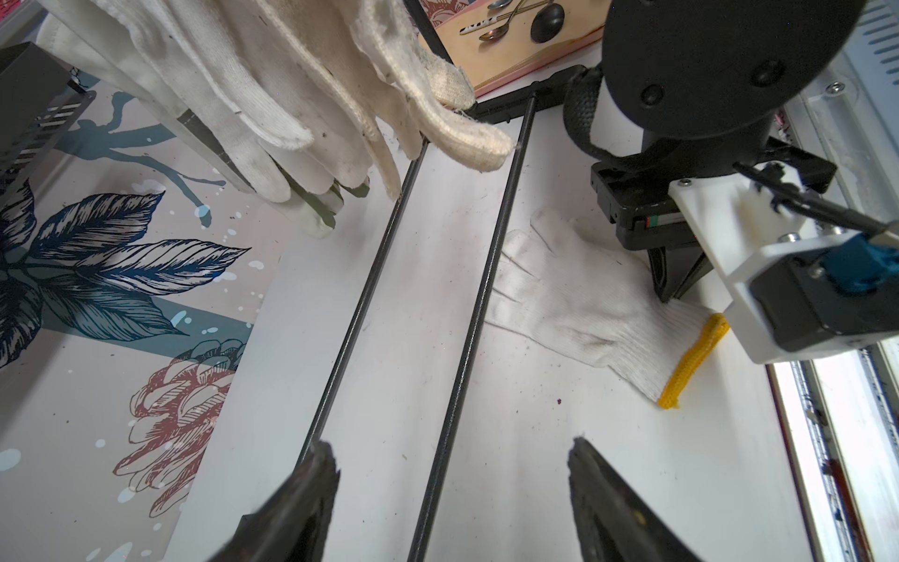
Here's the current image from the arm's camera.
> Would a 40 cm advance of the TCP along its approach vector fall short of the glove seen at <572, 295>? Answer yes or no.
no
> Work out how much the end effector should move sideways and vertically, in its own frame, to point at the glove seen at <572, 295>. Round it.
right 11 cm; down 6 cm
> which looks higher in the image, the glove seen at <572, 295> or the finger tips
the glove seen at <572, 295>
